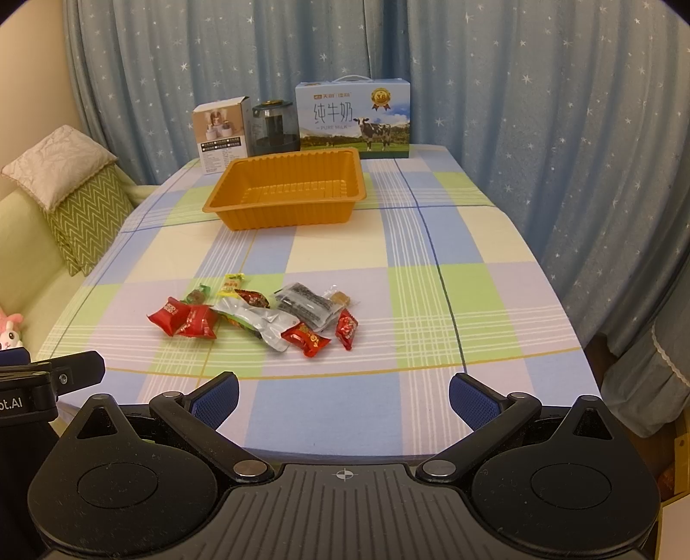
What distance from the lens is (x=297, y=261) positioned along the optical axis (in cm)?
47.7

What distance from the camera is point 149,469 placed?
5.0cm

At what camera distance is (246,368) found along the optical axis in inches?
13.50

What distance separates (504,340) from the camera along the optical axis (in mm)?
348

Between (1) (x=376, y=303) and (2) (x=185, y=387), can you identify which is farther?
(1) (x=376, y=303)

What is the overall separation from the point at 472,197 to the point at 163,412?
655 millimetres

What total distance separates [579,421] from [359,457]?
0.777 ft

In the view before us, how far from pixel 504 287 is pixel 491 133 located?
67.3 cm

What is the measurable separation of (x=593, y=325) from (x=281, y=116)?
134.5 centimetres

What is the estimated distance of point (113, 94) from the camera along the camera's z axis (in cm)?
100.3

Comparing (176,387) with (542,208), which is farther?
(542,208)

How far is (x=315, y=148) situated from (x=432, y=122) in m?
0.394

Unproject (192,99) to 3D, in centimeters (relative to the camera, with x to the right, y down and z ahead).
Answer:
(-58.7, -77.3, 98.3)

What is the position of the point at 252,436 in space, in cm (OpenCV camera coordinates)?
(-8.9, 13.4, 28.4)

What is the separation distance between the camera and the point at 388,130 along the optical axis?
719 millimetres

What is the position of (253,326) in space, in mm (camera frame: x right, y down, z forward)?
(-102, 33, 356)

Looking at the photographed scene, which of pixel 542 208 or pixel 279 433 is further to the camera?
pixel 542 208

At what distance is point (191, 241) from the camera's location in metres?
0.538

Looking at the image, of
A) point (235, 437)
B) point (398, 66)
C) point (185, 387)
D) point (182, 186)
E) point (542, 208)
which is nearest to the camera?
point (235, 437)

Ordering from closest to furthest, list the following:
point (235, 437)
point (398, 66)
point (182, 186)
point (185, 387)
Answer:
point (235, 437) < point (185, 387) < point (182, 186) < point (398, 66)

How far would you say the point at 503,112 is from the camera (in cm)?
76.3

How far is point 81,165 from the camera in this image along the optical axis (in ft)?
3.046

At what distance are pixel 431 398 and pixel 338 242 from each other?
292 mm
